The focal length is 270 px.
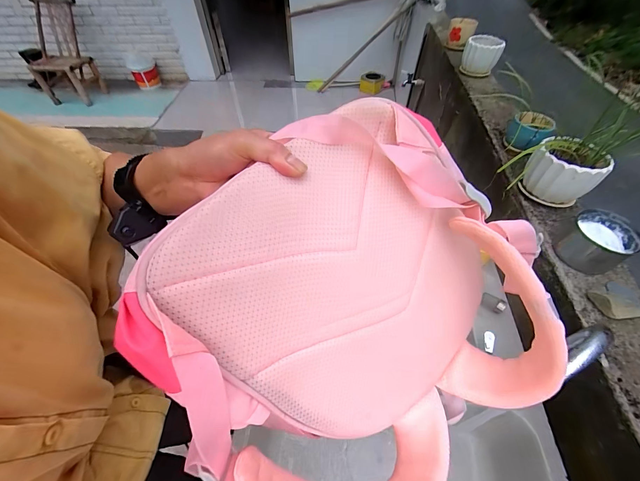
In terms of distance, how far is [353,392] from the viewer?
272 millimetres

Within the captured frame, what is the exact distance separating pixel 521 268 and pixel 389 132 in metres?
0.169

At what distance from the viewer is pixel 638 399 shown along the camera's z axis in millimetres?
391

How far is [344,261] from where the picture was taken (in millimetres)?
243

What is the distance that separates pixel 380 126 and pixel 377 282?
149 mm

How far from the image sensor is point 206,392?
18.1 cm

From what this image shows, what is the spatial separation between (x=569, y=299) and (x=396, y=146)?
490 millimetres

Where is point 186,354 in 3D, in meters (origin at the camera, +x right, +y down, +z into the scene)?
(-0.085, 0.072, 0.173)

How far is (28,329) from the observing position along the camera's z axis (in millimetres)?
200

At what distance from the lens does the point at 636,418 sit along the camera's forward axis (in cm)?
37.7

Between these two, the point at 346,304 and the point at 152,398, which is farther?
the point at 152,398

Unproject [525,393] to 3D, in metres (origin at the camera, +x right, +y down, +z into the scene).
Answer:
(0.208, 0.155, 0.277)

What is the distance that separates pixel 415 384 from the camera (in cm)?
31.2

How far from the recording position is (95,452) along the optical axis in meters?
0.303

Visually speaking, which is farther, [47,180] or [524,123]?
[524,123]

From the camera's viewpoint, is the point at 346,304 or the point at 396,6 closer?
the point at 346,304

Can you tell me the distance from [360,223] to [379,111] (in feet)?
0.354

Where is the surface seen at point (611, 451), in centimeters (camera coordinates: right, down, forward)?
(42.8, 30.8, 40.1)

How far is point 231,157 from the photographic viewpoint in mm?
228

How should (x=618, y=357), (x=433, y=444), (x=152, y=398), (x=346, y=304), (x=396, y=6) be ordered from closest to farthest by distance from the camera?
(x=346, y=304), (x=433, y=444), (x=152, y=398), (x=618, y=357), (x=396, y=6)

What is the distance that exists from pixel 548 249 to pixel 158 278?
2.236ft

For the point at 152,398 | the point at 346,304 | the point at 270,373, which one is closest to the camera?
the point at 270,373

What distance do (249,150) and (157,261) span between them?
11.2 cm
